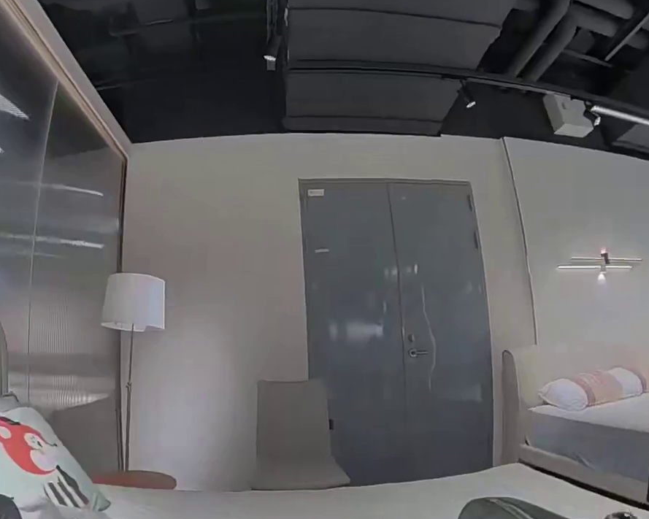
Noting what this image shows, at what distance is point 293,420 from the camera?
6.638 feet

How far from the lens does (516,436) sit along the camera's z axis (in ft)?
9.048

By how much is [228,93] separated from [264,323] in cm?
199.1

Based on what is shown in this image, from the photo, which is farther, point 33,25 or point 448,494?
point 33,25

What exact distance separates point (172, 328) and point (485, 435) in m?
2.511

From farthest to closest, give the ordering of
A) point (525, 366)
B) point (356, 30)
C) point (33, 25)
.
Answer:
point (525, 366) > point (356, 30) > point (33, 25)

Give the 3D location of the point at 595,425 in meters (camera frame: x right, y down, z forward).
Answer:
(1.609, 0.880, 1.975)

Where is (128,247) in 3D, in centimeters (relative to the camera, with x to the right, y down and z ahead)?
(-146.1, -11.7, 288.9)

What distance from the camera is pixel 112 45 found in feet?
10.255

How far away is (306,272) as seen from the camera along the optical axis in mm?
3030

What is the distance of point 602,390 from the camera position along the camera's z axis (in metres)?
2.487

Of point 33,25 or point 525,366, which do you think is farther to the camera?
point 525,366

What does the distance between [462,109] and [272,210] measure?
2.028m

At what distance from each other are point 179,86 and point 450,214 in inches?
100.19

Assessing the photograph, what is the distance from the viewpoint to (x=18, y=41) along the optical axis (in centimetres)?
146.0

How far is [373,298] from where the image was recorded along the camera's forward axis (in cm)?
305.0

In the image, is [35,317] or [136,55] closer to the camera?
[35,317]

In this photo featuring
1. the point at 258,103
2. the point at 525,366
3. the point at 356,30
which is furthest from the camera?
the point at 258,103

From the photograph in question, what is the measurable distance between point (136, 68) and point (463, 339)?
368.7cm

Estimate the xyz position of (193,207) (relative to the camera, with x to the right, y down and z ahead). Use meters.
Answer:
(-0.986, -0.409, 3.041)

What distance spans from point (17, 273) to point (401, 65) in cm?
256.3

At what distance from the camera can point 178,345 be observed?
2745 mm

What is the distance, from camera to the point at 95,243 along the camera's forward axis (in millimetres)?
2396
